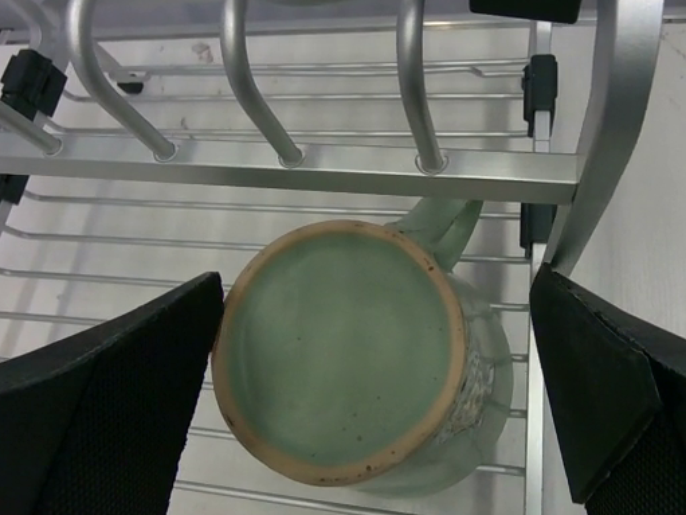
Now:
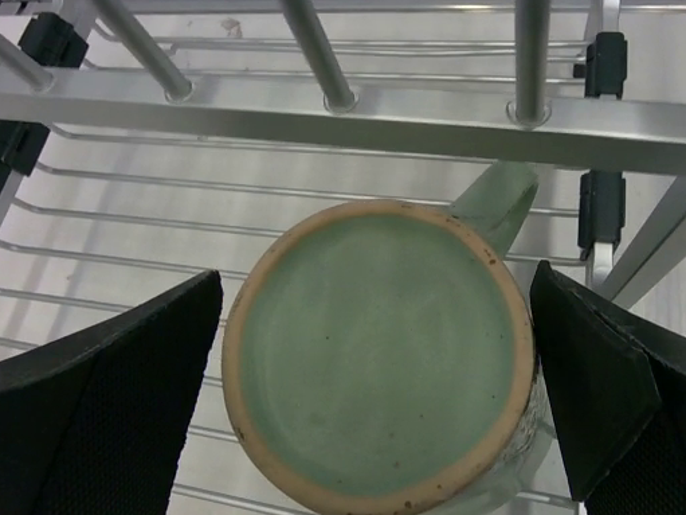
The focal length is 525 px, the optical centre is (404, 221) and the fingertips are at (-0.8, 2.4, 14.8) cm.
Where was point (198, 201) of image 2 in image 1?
[179, 220]
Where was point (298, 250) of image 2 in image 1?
[270, 267]
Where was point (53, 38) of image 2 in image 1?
[33, 73]
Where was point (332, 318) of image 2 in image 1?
[301, 323]
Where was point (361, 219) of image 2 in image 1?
[322, 238]
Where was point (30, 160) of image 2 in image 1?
[18, 190]
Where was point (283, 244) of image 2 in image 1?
[258, 262]
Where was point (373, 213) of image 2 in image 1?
[331, 232]
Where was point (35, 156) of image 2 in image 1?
[22, 186]
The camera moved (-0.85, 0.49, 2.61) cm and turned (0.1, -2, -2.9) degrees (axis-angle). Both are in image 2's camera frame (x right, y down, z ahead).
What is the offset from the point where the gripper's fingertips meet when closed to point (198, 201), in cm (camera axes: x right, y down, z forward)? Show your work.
Same point in image 1: (179, 220)
Lens distortion: small
With the camera's turn undone = (179, 220) rotated by (-0.1, 2, 2.9) degrees = (201, 210)
Disparity in y = 210 - 201 = 9 px, too small to triangulate
Estimated depth ≈ 32.8 cm
Right of the camera = (x - centre x) * depth / focal length = (198 - 404) * 32.8 / 525 = -12.9 cm
Down from the camera = (y - centre y) * depth / focal length = (201 - 221) * 32.8 / 525 = -1.2 cm
Offset = (right, down, depth) - fingertips = (-12.9, -1.2, 32.8) - (-0.8, 2.4, 14.8) = (-12.1, -3.6, 18.0) cm
Between the fingers? no
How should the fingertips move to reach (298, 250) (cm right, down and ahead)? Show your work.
Same point in image 1: (270, 267)
Lens distortion: small
With the camera's turn undone = (270, 267) rotated by (-0.1, 2, 2.9) degrees = (287, 261)
Disparity in x = 287 - 298 = -11 px
Pixels from centre = 287 - 404 = -117 px
Depth = (focal length * move right - pixels from centre * move ahead) / disparity = (525 * (-0.85) - (-117) * 2.61) / (-11) = (-446.25 - (-305.37)) / (-11) = -140.88 / (-11) = 12.8 cm
Right of the camera = (x - centre x) * depth / focal length = (298 - 404) * 12.8 / 525 = -2.6 cm
Down from the camera = (y - centre y) * depth / focal length = (250 - 221) * 12.8 / 525 = 0.7 cm
Offset = (right, down, depth) - fingertips = (-2.6, 0.7, 12.8) - (-0.8, 2.4, 14.8) = (-1.8, -1.7, -2.0) cm
Between the fingers? no
